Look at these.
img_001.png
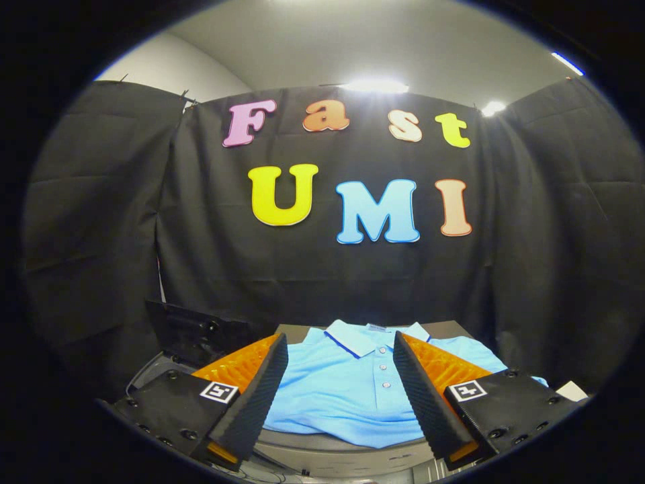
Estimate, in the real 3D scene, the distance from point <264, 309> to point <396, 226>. about 0.729 m
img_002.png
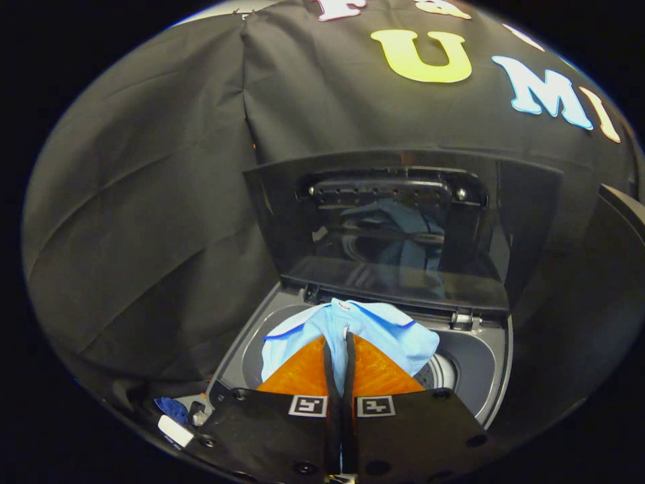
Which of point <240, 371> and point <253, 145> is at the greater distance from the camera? point <253, 145>
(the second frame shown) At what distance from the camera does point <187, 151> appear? about 0.498 m
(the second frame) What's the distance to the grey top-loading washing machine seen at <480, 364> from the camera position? about 0.178 m
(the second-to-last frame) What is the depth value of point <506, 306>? about 0.630 m
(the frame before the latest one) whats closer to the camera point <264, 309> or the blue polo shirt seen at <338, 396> the blue polo shirt seen at <338, 396>
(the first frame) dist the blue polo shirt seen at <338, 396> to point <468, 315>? about 0.962 m
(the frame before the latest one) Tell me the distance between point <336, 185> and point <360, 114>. about 0.461 m
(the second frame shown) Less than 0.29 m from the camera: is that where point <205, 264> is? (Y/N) N
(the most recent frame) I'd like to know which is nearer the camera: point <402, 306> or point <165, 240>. point <402, 306>
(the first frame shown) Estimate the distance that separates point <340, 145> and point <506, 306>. about 1.107 m
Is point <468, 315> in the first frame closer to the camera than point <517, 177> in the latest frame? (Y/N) N
